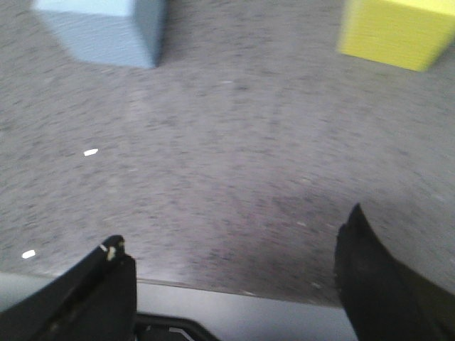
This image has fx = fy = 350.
Prompt: If this photo were flipped vertically, which side of the yellow cube at (403, 33) would the block at (117, 32) appear on, left or right?
Response: Left

Prompt: For someone opposite the camera, to bring the yellow cube at (403, 33) closer to the block at (117, 32), should I say move it to your right or left?
Response: Right

